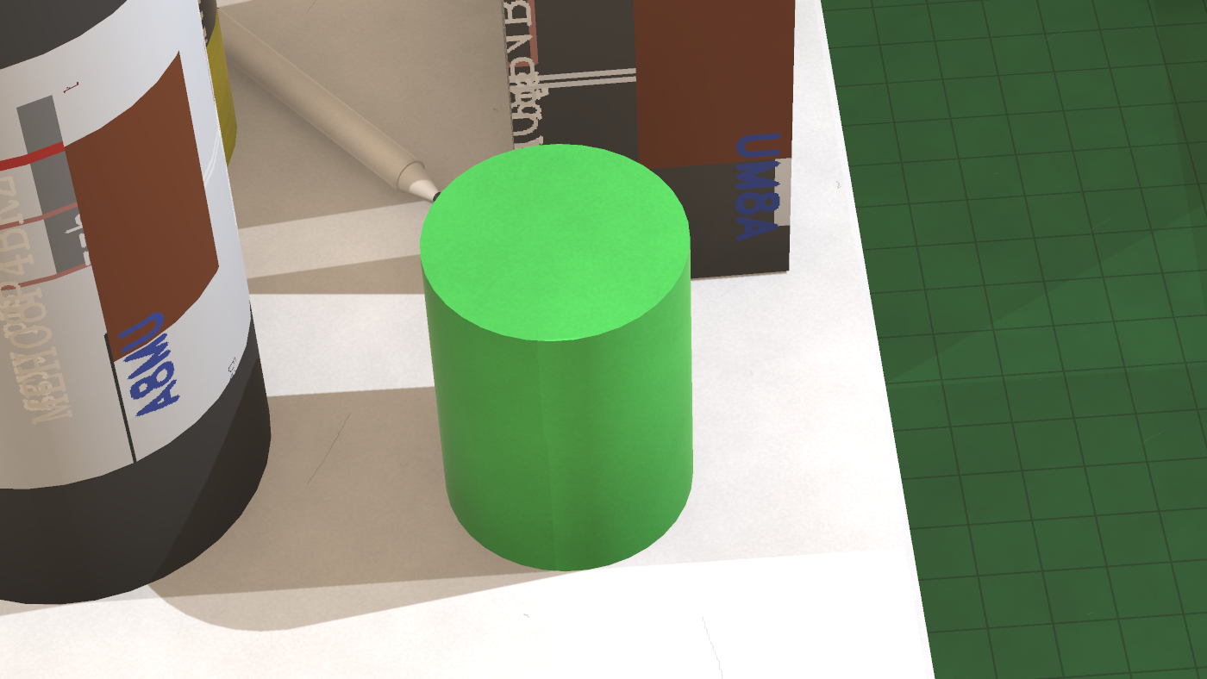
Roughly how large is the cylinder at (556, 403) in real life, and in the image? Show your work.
Real span ~ 9.3 cm
Edge pixels: (553, 144), (559, 570)
Span in pixels = sqrt((559 - 553)**2 + (570 - 144)**2) = 426 px
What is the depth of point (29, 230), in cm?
56.8
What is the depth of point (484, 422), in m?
0.625
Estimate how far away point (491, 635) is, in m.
0.644
